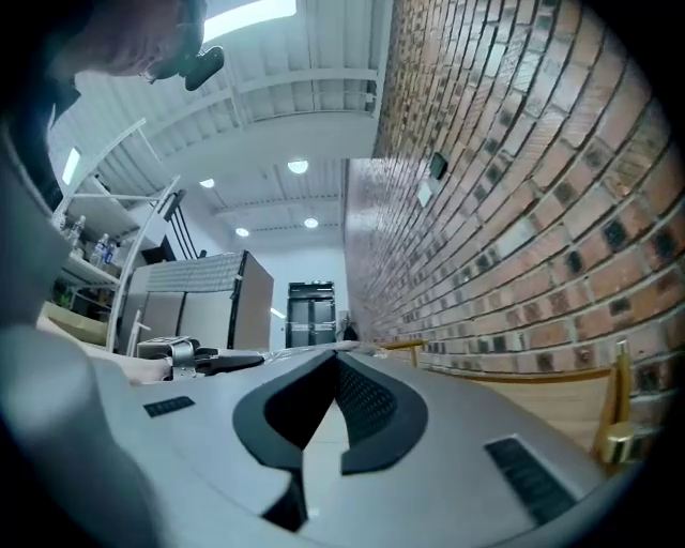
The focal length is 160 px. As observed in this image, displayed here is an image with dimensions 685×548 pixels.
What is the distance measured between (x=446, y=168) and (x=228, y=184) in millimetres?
6511

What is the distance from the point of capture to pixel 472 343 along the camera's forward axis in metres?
0.42

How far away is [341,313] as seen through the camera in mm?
5194

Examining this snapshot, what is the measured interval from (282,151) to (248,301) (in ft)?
5.46

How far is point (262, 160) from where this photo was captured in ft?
4.71

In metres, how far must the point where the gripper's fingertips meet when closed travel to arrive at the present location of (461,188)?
0.63

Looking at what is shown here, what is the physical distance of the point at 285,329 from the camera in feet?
17.89

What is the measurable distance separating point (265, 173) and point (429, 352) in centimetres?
598.5

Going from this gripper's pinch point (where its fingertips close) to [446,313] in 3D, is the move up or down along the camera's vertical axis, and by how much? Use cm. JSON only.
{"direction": "down", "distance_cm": 11.9}

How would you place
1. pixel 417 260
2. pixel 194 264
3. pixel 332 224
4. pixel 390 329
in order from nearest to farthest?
pixel 417 260 < pixel 390 329 < pixel 194 264 < pixel 332 224

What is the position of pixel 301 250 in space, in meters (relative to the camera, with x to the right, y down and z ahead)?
(-1.582, -0.851, 6.822)

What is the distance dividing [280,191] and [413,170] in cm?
572.1

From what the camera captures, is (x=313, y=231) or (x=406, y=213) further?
(x=313, y=231)

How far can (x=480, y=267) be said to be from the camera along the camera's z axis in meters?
0.40

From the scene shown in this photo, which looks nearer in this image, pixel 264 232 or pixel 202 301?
pixel 202 301

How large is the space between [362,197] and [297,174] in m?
3.73

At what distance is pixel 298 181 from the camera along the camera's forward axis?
5.01 meters

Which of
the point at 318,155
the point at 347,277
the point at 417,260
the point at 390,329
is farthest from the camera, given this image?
the point at 347,277

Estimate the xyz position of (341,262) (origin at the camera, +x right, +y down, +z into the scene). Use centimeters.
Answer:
(16.3, -32.5, 654.8)

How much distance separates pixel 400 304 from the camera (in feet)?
3.47

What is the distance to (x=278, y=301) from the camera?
6.04m

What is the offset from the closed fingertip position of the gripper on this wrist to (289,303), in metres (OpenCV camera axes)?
(-1.869, 1.218, 5.929)

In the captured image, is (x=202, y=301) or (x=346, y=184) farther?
(x=346, y=184)

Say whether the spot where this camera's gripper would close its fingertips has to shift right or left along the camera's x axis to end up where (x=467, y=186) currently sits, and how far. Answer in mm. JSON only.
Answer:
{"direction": "right", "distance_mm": 428}

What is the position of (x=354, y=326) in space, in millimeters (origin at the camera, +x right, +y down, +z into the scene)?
(426, 1425, 3931)

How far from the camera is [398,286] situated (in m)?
1.09

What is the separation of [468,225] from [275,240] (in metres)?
7.47
